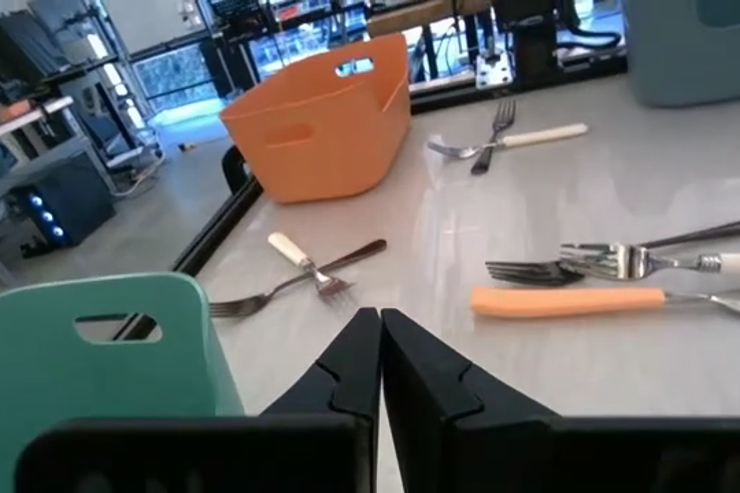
Is moving up or moving down in the wrist cam view what aims the gripper at the orange bin located at 318,123?
Answer:
up
Are my finger tips less than 420 millimetres off from the teal bin located at 0,374? True or false?
Answer:
true
how much left or right till im lined up with the orange bin located at 318,123
(in mm)
Answer:
29 left
Along the gripper's axis, how far is the orange bin located at 318,123 ahead of the jaws, in mm? Digits only.
Answer:
373
